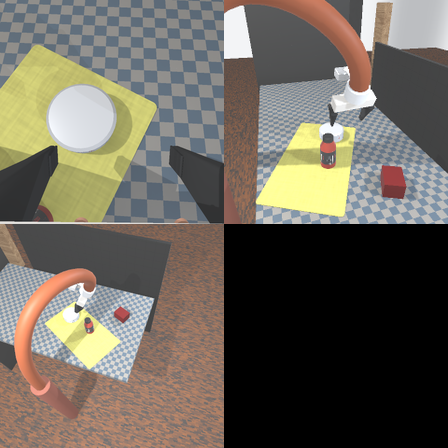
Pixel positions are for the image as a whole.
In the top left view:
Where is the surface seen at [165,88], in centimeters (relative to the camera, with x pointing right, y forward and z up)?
(7.7, 25.8, 3.4)

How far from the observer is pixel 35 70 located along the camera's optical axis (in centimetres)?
24.9

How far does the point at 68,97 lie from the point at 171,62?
0.554ft

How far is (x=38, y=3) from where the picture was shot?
28.6 cm

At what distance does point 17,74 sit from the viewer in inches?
9.68

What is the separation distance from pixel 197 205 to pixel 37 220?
0.184m

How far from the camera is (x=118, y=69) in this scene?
262mm

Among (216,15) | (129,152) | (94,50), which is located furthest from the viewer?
(216,15)

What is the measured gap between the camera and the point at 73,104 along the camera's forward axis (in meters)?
0.203

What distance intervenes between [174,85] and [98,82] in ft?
0.369

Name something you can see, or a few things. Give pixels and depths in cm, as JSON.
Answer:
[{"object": "can", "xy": [81, 118], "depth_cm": 19.9}]

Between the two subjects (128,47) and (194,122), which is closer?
(194,122)

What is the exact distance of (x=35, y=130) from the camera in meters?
0.225

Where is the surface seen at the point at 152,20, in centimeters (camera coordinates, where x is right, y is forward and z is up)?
(6.6, 29.1, 15.2)

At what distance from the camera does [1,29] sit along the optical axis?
26.7 centimetres

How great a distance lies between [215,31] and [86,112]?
253 millimetres

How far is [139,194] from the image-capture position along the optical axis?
21.6cm
